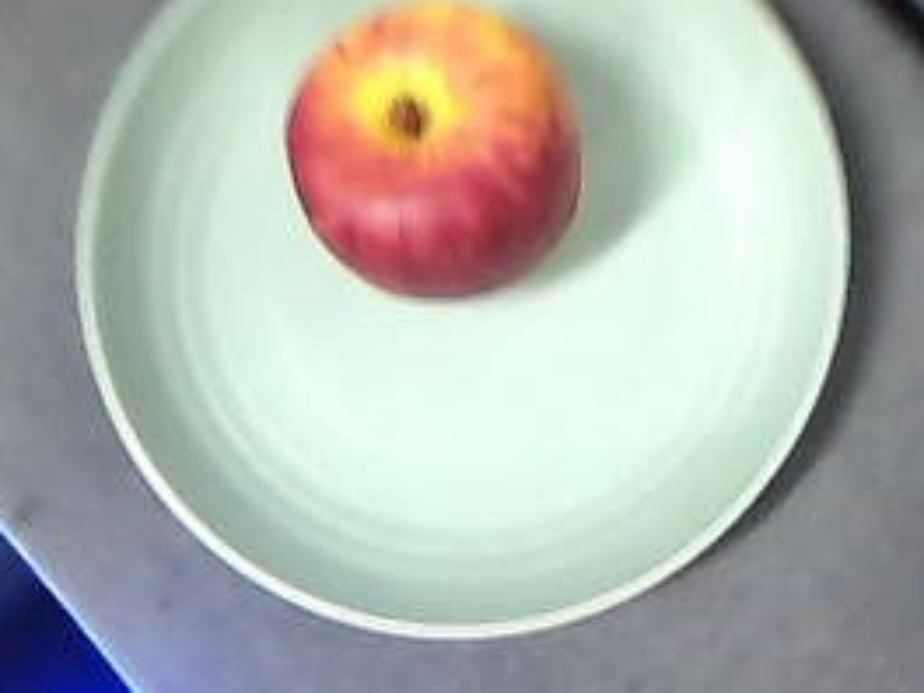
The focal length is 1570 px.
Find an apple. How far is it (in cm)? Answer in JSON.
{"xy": [432, 120], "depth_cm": 36.7}
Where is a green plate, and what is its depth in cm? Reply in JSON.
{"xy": [488, 467], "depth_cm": 42.3}
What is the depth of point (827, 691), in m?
0.408
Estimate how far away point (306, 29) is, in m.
0.443
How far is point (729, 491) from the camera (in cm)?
39.8
